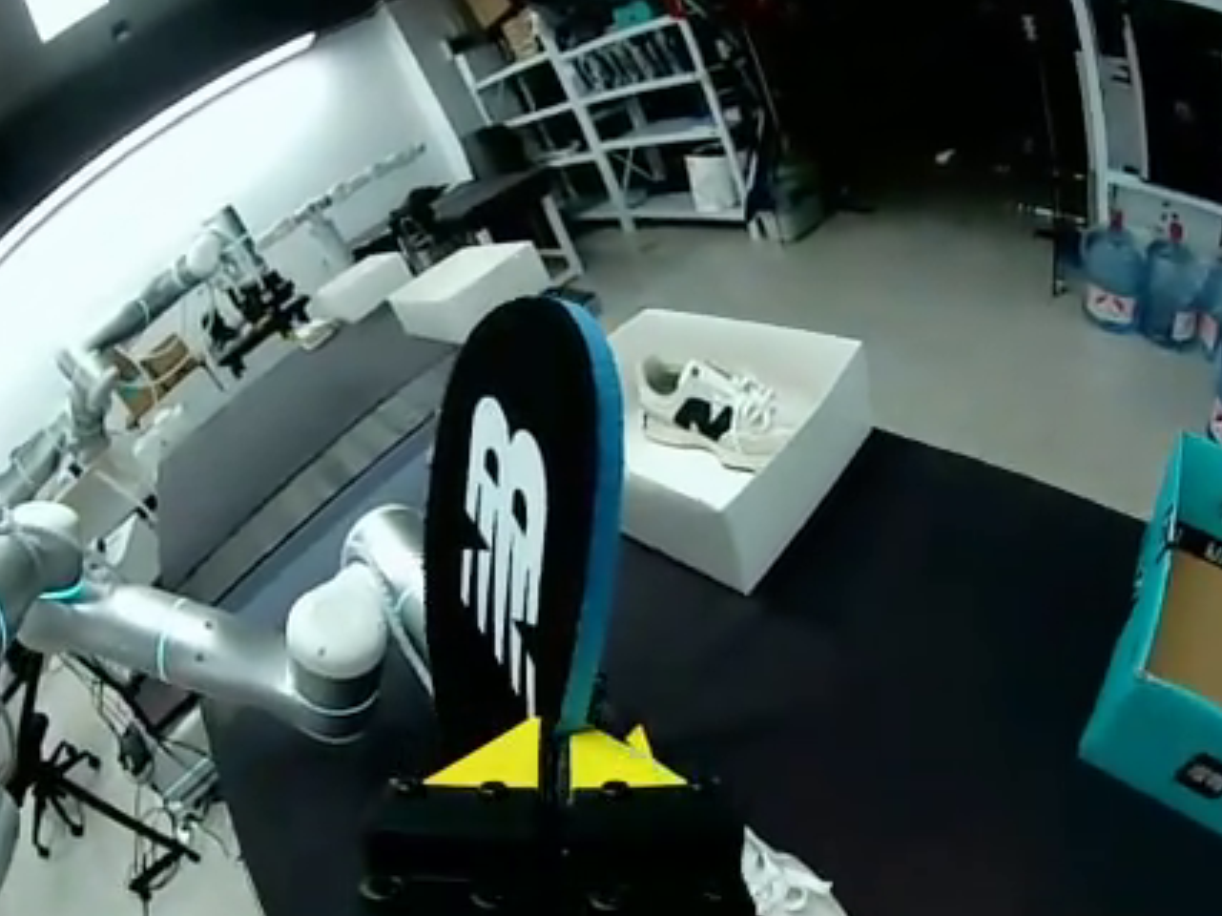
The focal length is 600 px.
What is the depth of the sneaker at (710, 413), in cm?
82.5
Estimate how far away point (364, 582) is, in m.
0.559
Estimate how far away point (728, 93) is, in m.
2.683
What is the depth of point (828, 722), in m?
0.488
